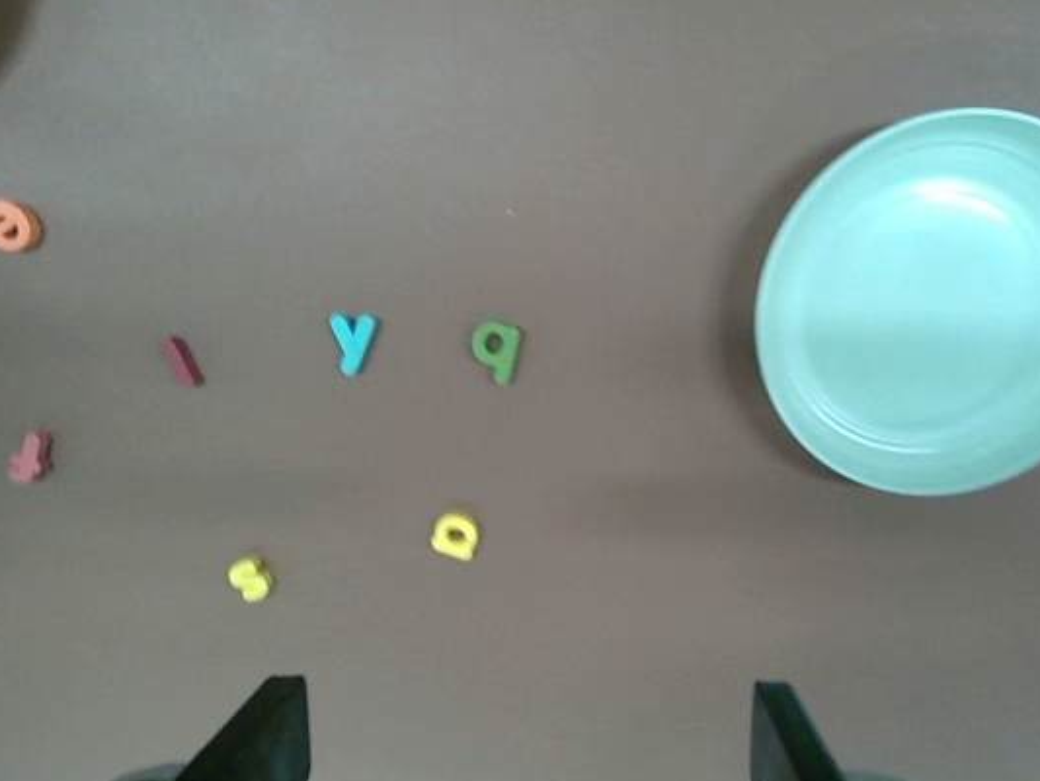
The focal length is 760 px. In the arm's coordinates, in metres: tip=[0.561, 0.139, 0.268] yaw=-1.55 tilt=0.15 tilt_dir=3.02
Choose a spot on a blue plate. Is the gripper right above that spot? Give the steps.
Blue plate: at (953, 301)
Spot straight below the gripper: (572, 399)
Offset right in the picture ≈ 0.206 m
Offset up in the picture ≈ 0.054 m
Picture right, in the arm's axes = (cos(yaw), sin(yaw)) = (cos(-1.55), sin(-1.55)) = (0.021, -1.000)
Picture up, in the arm's axes = (-sin(yaw), cos(yaw)) = (1.000, 0.021)
Move = offset right × picture right + offset up × picture up = 0.206 × (0.021, -1.000) + 0.054 × (1.000, 0.021) = (0.058, -0.205) m
New position = tip + move = (0.561, 0.139) + (0.058, -0.205) = (0.619, -0.066) m
Distance to move = √(0.058² + (-0.205)²) = 0.213 m
Lined up (within 0.02 m)? 0.213 ≥ 0.02, so no
